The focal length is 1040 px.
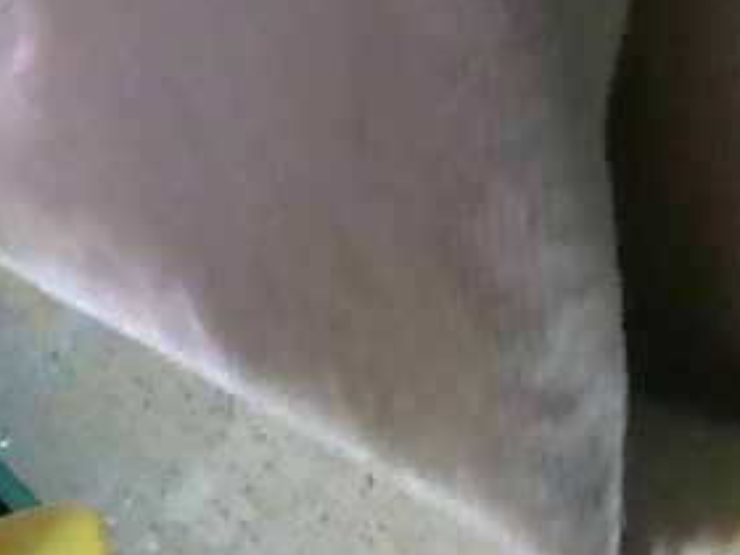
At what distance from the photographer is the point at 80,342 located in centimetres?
24.2

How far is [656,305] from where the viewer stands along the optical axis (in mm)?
86

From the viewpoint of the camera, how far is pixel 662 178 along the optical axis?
0.080m

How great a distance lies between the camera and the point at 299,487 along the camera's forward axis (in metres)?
0.188

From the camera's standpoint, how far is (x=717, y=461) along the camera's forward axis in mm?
84

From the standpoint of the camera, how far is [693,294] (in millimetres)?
83

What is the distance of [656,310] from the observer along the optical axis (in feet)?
0.284

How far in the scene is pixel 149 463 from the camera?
25.3cm

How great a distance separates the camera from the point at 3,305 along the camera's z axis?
27.6cm
